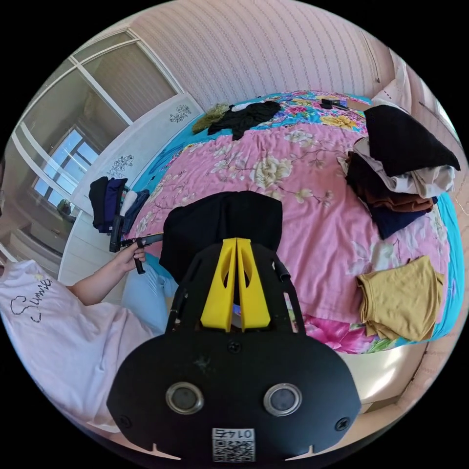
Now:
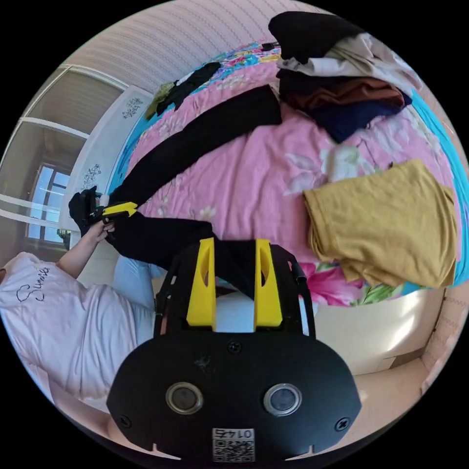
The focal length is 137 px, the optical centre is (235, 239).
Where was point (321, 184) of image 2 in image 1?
[367, 270]
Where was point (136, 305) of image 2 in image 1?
[154, 327]
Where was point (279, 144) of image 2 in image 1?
[347, 229]
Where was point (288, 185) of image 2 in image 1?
[349, 267]
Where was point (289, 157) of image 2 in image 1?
[353, 244]
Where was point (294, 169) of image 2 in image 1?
[355, 256]
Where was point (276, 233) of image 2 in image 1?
[335, 300]
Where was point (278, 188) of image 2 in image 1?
[343, 267]
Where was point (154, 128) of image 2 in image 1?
[206, 147]
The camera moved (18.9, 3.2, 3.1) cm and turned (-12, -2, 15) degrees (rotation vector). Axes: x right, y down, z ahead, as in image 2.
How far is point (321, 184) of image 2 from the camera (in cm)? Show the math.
Match in image 1: (367, 270)
Lens distortion: too large to triangulate
Depth ≈ 19.8 cm
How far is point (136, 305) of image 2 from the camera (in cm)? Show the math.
Match in image 1: (154, 327)
Lens distortion: too large to triangulate
Depth ≈ 41.2 cm
